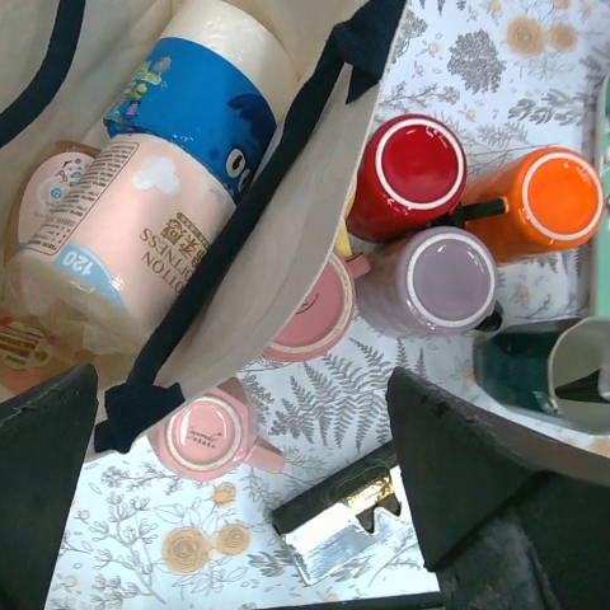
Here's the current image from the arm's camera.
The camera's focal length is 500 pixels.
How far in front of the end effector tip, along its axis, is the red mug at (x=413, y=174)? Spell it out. twenty-four centimetres
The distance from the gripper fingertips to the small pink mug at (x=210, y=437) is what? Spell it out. eighteen centimetres
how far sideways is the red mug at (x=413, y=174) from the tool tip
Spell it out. thirteen centimetres right
